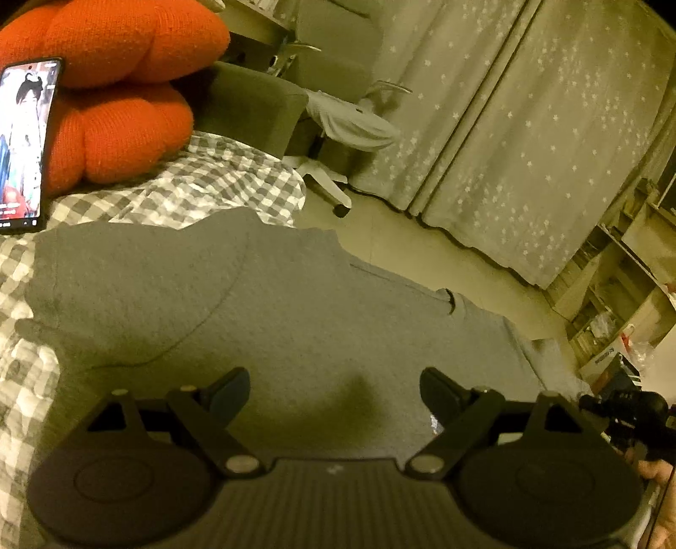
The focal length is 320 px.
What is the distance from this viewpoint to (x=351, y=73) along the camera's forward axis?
3.890ft

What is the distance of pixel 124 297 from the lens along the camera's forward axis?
0.547 ft

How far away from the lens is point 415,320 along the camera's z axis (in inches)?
11.28

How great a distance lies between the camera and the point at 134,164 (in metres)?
0.261

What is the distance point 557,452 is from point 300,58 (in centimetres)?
141.1

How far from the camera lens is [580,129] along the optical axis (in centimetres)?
118.6

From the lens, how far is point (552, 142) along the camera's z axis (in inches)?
50.59

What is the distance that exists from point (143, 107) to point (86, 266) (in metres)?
0.211

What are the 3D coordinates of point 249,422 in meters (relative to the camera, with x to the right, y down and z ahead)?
(-0.044, 0.065, 0.153)

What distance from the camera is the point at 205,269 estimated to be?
21.1cm

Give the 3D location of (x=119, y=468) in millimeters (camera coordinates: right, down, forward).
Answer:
(-48, 38, 51)

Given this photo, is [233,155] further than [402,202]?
No

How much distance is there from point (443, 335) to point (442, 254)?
1.402 metres

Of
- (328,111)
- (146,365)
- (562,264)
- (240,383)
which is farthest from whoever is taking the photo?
(562,264)

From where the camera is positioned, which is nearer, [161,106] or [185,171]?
[161,106]

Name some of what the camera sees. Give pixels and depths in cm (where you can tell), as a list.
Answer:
- grey T-shirt (296,321): 21.8 cm
- grey-and-white checked bedspread (203,186): 34.0 cm
- lit phone (23,144)
- orange knot cushion (110,89): 21.8 cm

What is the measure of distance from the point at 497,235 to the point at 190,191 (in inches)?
70.51

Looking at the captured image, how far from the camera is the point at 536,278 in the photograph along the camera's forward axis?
1.789m
